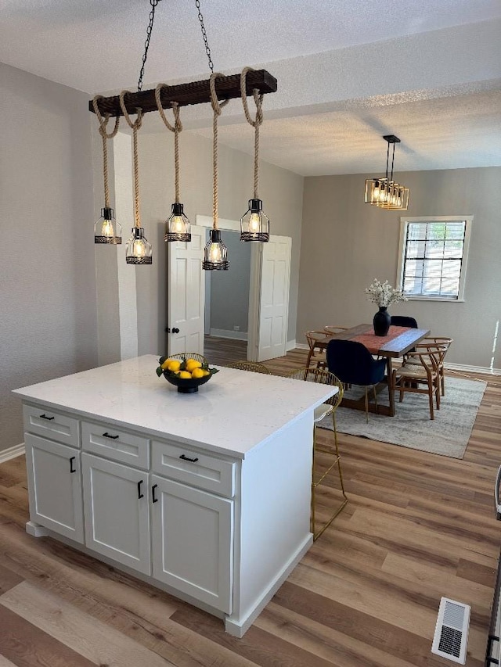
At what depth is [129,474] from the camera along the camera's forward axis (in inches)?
86.4

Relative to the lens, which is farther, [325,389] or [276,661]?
[325,389]

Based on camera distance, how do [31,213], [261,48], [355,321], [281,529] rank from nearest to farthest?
[281,529], [261,48], [31,213], [355,321]

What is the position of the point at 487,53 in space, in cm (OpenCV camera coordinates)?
(136, -160, 265)

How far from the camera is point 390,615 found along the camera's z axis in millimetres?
2191

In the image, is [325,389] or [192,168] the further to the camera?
[192,168]

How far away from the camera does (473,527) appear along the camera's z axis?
9.62ft

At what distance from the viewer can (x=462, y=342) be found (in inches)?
282

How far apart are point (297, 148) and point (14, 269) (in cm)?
383

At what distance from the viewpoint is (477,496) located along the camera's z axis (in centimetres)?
331

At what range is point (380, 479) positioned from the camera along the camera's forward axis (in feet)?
11.6

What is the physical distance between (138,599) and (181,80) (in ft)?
11.5

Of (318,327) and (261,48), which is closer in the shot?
(261,48)

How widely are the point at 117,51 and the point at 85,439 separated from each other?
255cm

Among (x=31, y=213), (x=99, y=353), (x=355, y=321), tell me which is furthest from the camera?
(x=355, y=321)

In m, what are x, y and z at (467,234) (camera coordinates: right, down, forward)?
(3.26, -1.48, 6.95)

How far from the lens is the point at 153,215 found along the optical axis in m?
4.86

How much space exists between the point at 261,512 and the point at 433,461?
2348 mm

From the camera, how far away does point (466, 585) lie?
7.88 feet

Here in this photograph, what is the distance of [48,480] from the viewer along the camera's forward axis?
253 centimetres

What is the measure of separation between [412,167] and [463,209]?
3.25 feet

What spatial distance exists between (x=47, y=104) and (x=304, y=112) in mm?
2030

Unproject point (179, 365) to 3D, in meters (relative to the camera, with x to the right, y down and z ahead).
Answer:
(-0.39, 0.18, 2.58)
